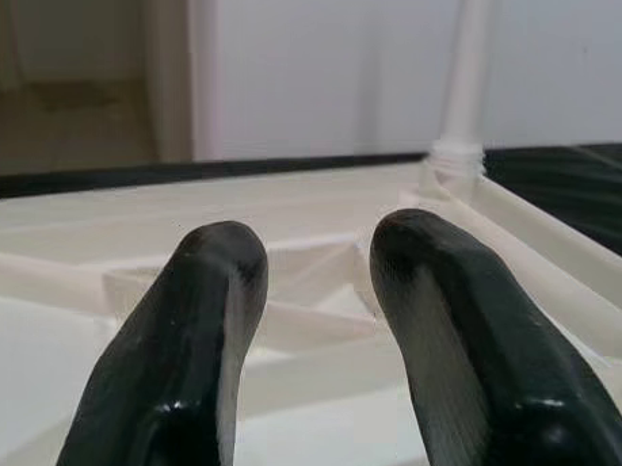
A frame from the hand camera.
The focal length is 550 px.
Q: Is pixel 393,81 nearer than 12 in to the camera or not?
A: No
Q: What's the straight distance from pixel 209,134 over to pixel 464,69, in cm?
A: 38.5
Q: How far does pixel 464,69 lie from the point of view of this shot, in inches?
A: 18.1
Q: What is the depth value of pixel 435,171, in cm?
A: 49.7
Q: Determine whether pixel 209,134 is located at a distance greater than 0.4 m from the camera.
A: Yes
